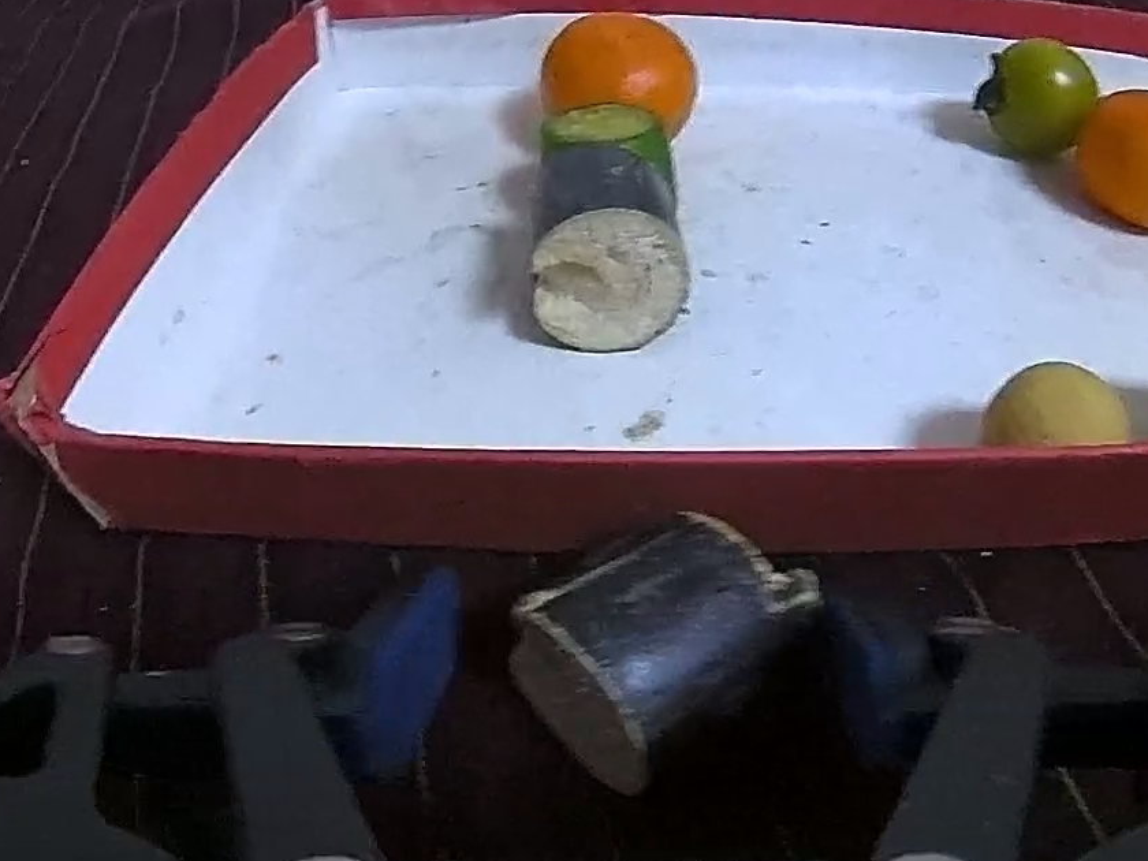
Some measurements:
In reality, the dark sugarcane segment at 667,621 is 38 millimeters wide.
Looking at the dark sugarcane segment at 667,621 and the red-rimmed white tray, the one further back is the red-rimmed white tray.
